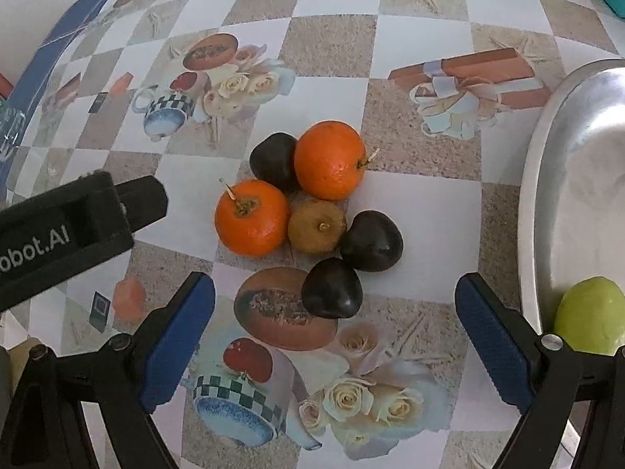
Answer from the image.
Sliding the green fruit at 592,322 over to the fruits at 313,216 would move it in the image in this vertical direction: up.
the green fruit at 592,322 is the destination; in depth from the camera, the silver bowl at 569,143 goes closer
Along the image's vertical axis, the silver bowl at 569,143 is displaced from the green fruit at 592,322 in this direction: up.
